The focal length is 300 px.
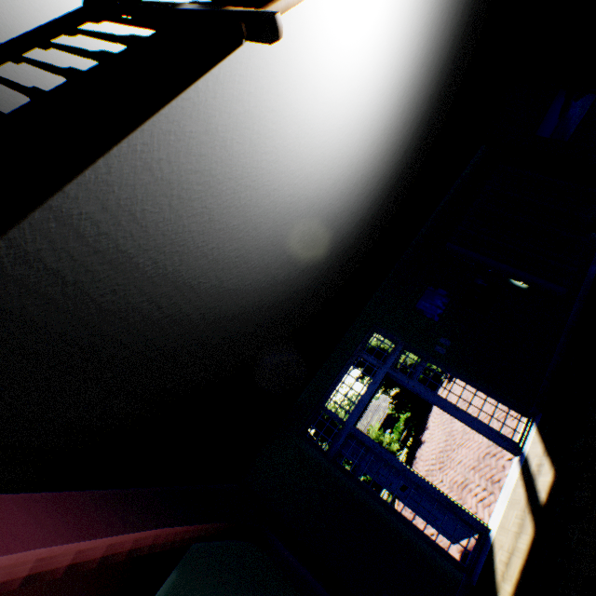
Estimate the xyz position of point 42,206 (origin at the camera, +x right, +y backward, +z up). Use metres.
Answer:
(-0.95, -1.11, 0.34)

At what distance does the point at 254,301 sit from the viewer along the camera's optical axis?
2607 millimetres

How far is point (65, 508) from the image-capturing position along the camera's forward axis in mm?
1765

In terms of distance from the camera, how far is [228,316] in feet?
7.88

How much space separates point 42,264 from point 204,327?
3.71 feet

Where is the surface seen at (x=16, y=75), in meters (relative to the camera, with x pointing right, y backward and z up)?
(-3.07, -3.25, 2.42)

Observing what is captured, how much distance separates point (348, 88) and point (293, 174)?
78 centimetres

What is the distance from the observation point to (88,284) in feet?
4.55

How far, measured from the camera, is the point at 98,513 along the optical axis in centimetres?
193

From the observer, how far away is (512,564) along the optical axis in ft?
10.8

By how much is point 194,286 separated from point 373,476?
5.31 metres

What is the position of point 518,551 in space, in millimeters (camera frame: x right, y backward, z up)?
(2454, -3320, -2827)

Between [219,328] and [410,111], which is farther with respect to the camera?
[410,111]

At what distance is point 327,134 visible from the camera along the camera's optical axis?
7.55 feet

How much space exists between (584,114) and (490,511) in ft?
26.5

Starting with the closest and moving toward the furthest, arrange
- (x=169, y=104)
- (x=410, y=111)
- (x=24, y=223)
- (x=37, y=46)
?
(x=24, y=223) → (x=169, y=104) → (x=37, y=46) → (x=410, y=111)

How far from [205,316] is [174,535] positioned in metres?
1.91

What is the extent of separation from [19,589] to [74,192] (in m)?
2.67

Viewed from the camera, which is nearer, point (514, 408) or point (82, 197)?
point (82, 197)

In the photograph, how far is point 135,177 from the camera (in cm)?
133

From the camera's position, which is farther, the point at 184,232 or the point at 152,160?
the point at 184,232

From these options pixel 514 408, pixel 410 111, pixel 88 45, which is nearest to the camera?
pixel 410 111

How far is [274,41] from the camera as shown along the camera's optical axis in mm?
1356
